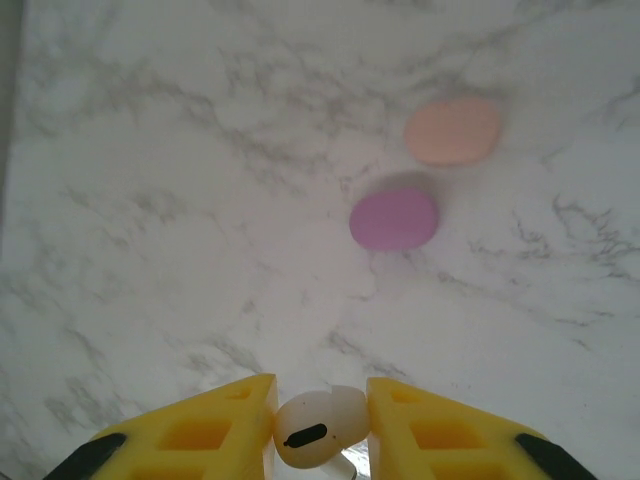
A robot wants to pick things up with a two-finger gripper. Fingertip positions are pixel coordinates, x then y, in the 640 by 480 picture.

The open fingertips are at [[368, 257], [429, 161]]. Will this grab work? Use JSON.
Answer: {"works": false, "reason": "blocked"}

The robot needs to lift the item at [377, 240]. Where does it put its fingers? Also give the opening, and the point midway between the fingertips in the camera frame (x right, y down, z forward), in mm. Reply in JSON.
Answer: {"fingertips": [[397, 179], [400, 265]], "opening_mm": 62, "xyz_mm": [55, -13, 280]}

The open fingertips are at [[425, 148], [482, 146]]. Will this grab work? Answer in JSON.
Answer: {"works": false, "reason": "too_narrow"}

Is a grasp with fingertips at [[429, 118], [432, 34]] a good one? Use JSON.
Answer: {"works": false, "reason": "finger_hits_object"}

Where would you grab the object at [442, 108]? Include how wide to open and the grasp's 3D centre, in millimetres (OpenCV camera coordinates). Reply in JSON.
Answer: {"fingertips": [[453, 96], [454, 184]], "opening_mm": 62, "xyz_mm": [90, -68, 266]}

